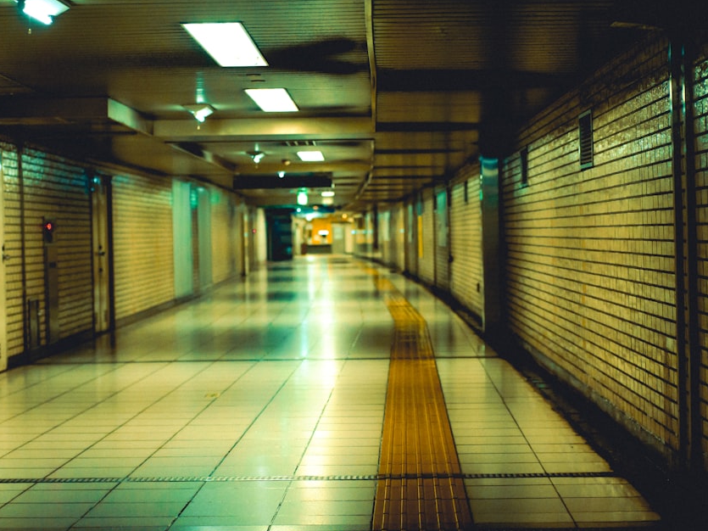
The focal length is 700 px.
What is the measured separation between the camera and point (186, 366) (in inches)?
334

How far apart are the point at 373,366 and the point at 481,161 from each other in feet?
11.9

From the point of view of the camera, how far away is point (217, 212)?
2173 cm

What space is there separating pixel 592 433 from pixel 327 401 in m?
2.39

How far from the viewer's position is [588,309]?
6.21 m

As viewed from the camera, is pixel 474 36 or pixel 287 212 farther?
pixel 287 212

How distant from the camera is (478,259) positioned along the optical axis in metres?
12.3

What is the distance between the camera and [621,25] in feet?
13.9

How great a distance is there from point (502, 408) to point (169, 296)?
36.4 feet

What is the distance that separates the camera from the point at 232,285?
72.5ft

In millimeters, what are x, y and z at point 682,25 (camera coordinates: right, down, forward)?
(1885, -1381, 4023)

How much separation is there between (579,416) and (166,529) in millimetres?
3696

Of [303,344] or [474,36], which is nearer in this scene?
[474,36]

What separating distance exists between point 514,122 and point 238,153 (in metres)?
6.31

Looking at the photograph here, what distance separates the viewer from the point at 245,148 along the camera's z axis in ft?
39.7

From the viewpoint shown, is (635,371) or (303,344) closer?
(635,371)

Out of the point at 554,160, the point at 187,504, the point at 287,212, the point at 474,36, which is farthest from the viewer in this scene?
the point at 287,212

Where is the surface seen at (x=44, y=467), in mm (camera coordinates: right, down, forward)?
(-2117, 1383, 4737)

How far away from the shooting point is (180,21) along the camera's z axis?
17.0 ft

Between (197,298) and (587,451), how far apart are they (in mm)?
14267

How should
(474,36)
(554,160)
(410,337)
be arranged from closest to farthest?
(474,36) → (554,160) → (410,337)

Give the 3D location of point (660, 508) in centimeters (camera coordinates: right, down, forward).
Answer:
(169, 134, 385)

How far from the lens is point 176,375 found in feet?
26.1
